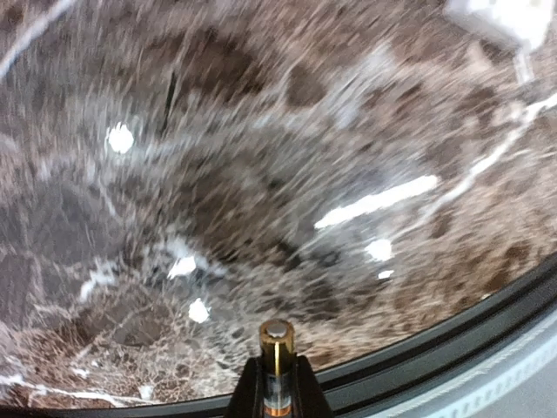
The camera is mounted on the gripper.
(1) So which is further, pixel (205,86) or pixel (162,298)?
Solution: Pixel (162,298)
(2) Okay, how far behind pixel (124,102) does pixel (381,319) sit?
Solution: 3.2 centimeters
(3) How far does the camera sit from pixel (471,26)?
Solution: 9.8 centimeters
